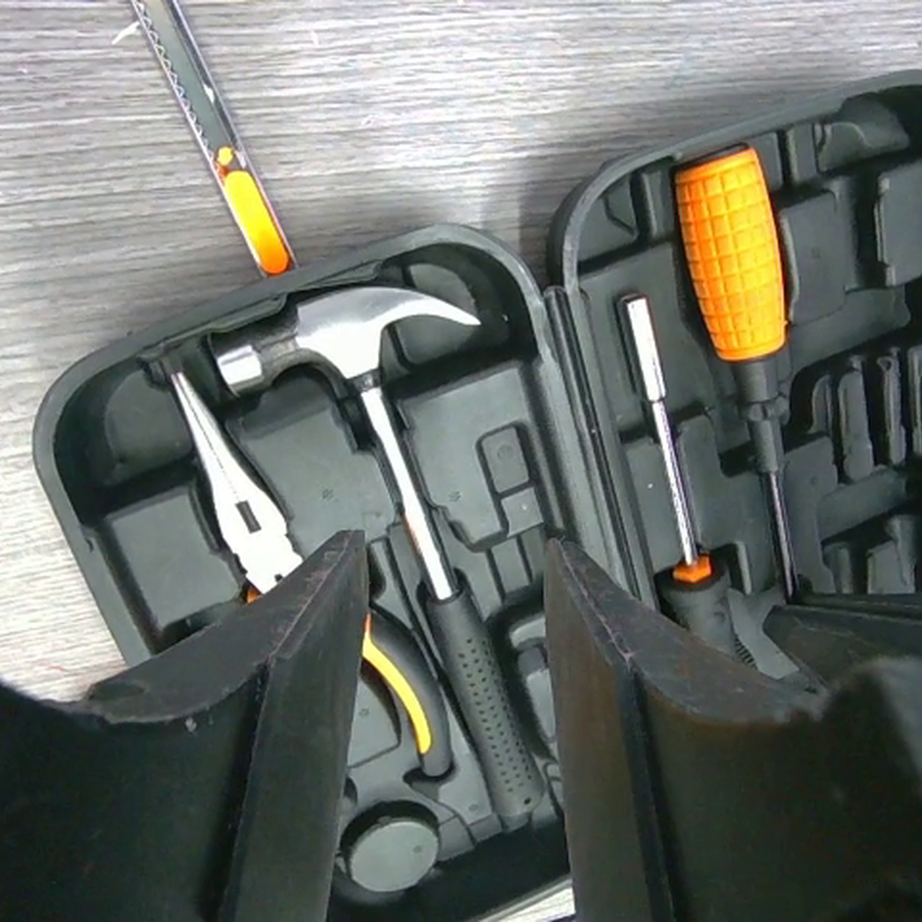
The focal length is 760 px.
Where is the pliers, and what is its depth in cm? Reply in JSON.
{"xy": [252, 523], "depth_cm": 22.4}
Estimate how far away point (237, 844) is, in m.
0.066
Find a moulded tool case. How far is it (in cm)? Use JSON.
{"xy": [529, 436], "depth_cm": 23.5}
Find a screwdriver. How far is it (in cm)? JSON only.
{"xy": [696, 586], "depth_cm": 26.9}
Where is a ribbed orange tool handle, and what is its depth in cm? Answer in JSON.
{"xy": [728, 231], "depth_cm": 22.6}
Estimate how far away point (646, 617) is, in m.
0.100
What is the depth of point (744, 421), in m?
0.258
